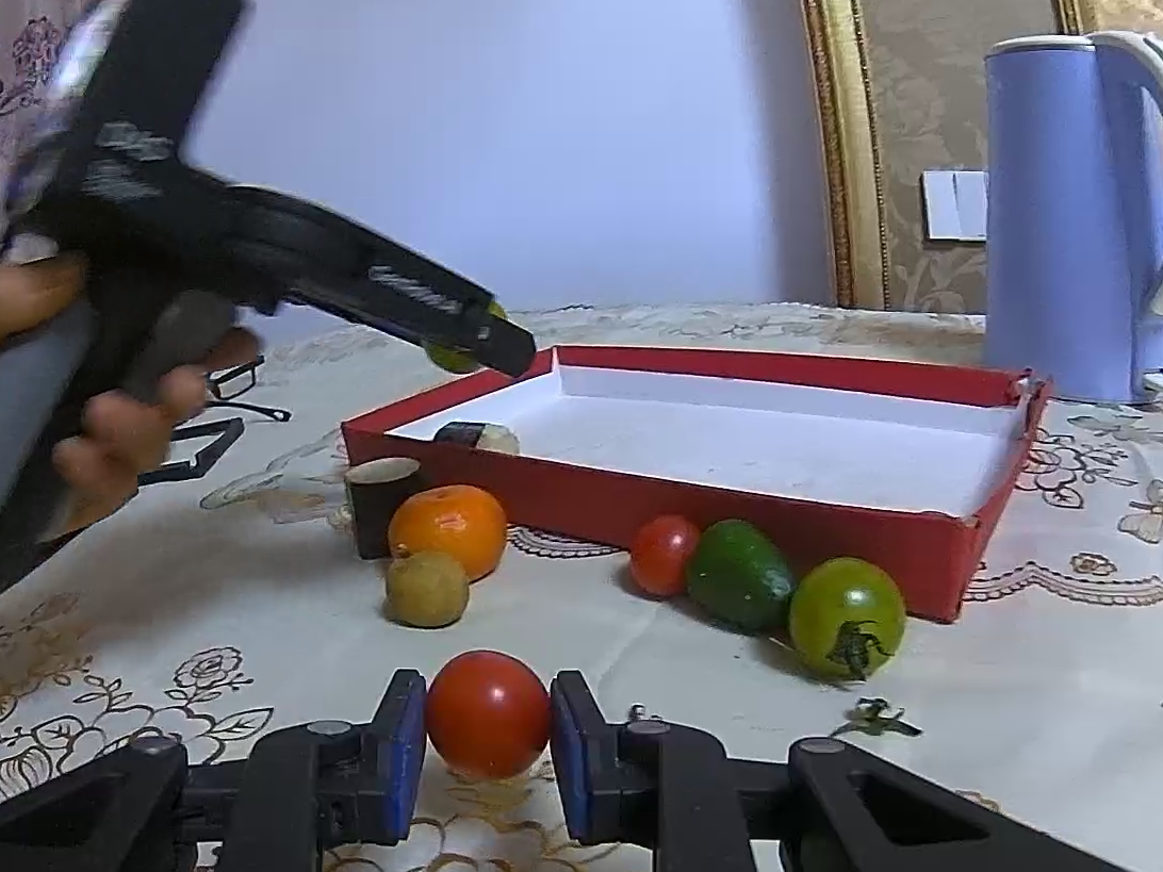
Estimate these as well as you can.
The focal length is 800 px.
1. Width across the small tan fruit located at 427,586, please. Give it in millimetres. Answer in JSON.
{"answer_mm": 28}
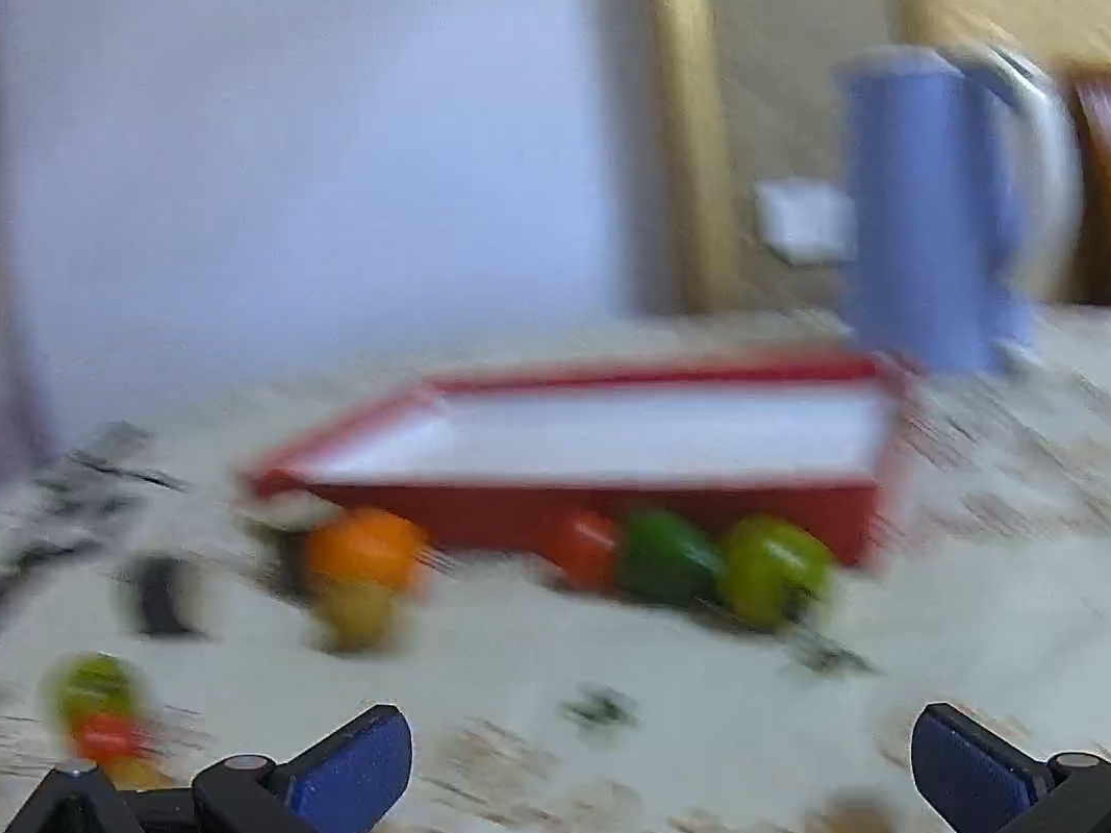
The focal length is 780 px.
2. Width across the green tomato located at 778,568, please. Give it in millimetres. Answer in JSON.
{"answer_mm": 33}
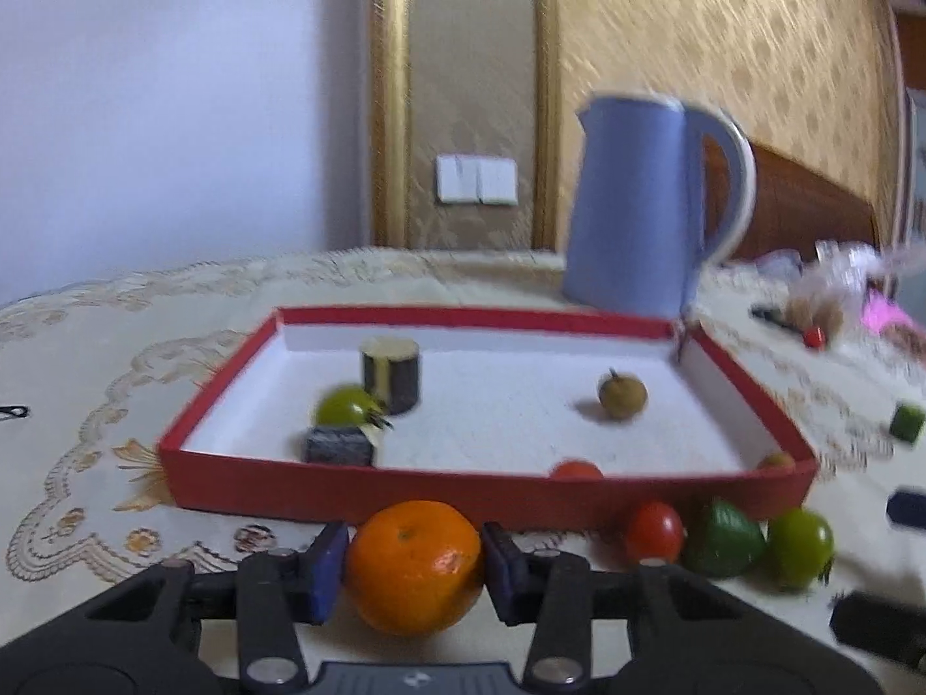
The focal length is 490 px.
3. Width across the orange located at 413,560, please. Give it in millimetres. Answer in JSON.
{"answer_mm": 38}
